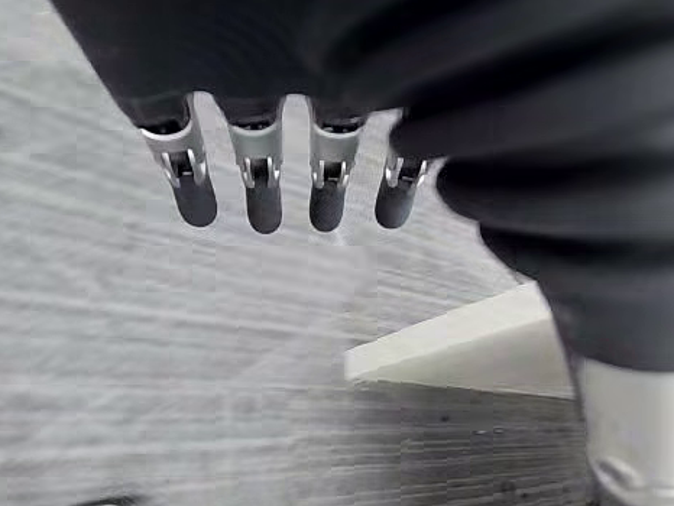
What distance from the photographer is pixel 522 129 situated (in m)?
0.084

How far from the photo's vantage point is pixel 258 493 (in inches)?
24.13

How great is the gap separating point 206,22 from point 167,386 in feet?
1.966

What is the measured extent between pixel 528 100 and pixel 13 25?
0.854 m

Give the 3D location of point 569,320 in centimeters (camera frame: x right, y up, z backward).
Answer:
(9.4, -2.8, -18.0)

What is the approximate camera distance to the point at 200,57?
85 millimetres

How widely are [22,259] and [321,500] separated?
55.6cm

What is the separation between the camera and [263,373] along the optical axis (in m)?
0.692

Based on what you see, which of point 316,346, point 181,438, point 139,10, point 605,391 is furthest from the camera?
point 316,346

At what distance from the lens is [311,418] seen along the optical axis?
716mm

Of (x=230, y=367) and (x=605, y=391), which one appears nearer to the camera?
(x=605, y=391)

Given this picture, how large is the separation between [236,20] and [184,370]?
0.610m

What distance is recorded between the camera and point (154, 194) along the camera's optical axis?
2.286 ft

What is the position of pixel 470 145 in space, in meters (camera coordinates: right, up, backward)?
(0.025, 0.020, -0.083)

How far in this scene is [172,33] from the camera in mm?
82

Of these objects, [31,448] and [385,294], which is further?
[385,294]

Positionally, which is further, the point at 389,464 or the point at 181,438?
the point at 389,464

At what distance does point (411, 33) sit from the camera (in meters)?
0.068

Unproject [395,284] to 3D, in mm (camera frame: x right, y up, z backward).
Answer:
(131, -70, -989)

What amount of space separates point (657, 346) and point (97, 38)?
199 millimetres

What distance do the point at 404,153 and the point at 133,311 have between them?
0.602 metres

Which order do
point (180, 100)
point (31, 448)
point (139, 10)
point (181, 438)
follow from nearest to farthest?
point (139, 10) → point (180, 100) → point (31, 448) → point (181, 438)

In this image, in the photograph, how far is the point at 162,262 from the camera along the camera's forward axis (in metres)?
0.659
